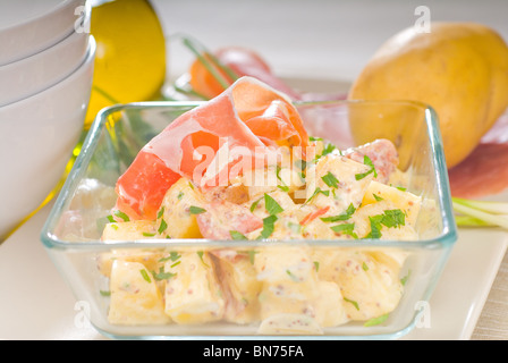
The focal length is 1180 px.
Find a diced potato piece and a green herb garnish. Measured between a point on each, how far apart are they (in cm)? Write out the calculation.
Diced potato piece: at (361, 280), depth ≈ 40.5 cm
Green herb garnish: at (340, 216), depth ≈ 42.1 cm
Gap in the image plane ≈ 2.2 cm
Depth gap = 42.1 − 40.5 = 1.6 cm
Total distance = √(gap in the image plane² + depth gap²) = √(2.2² + 1.6²) = 2.7 cm
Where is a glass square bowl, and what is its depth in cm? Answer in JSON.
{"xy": [293, 312], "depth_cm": 40.5}
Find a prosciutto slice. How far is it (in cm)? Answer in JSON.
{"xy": [211, 145], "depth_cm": 45.3}
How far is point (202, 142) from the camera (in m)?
0.453
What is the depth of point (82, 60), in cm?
49.9
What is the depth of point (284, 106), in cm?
47.1
